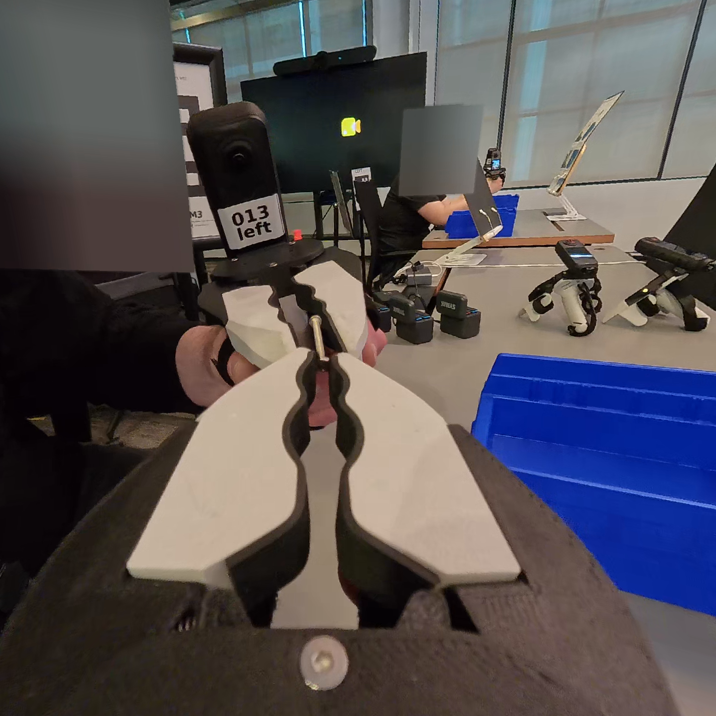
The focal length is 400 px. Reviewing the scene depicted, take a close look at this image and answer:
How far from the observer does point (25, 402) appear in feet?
1.141

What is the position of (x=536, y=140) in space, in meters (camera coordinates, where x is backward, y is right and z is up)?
(-4.583, 1.843, 2.259)

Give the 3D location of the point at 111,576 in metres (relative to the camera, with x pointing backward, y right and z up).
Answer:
(-0.058, -0.039, -0.035)

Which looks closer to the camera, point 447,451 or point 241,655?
point 241,655

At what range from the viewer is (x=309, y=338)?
216mm

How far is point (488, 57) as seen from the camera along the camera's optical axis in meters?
4.407

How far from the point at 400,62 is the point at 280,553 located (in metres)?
4.188

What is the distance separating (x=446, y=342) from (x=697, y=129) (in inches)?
198.30

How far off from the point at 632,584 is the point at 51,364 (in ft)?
1.660

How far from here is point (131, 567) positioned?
0.060 m

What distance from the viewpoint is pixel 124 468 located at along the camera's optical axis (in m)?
0.433

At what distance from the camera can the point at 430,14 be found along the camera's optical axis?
433.1cm

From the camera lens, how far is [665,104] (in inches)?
167.69

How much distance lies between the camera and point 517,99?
4.485m

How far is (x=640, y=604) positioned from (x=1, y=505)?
469 millimetres

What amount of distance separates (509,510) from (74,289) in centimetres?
41.8

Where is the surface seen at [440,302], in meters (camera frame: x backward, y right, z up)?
(-0.853, 0.163, 0.108)

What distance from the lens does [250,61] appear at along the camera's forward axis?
489.8 centimetres

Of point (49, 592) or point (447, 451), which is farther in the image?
point (447, 451)

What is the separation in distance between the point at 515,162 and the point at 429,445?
5.334 meters
